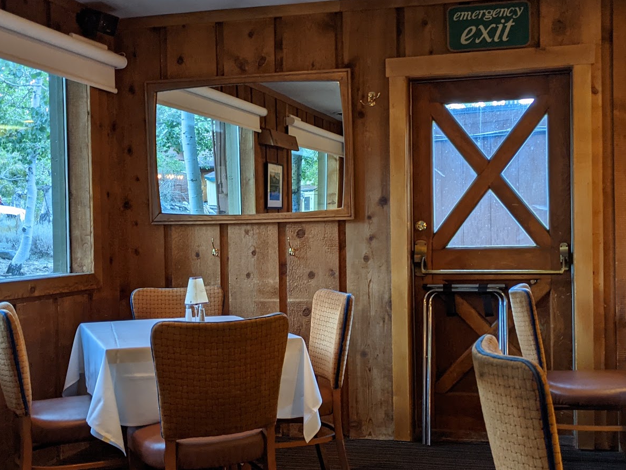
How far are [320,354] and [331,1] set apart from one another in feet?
6.88

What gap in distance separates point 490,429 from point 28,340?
9.14ft

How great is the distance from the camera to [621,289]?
398 cm

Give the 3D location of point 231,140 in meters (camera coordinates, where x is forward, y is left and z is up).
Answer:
(4.46, 0.49, 0.57)

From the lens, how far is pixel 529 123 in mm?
4203

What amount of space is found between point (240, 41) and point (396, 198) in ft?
4.45

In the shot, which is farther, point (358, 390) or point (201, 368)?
point (358, 390)

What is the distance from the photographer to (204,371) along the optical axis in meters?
2.47

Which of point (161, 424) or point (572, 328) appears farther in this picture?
point (572, 328)

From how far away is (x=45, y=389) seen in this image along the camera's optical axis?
3960 millimetres

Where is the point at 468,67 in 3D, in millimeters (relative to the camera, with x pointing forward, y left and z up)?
(4176, -883, 946)

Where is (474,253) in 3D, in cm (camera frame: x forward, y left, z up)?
(429, -94, -11)

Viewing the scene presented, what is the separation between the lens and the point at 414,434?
4.32 m

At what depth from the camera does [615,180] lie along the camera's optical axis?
3994mm

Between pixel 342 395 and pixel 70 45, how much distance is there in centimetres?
249

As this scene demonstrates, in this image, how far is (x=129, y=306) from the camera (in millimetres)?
4640

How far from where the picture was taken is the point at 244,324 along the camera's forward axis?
2.48 metres

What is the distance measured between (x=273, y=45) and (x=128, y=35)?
3.09ft

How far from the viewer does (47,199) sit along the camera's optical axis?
4.21 metres

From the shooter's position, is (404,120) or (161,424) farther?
(404,120)

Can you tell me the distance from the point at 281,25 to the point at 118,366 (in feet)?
7.96
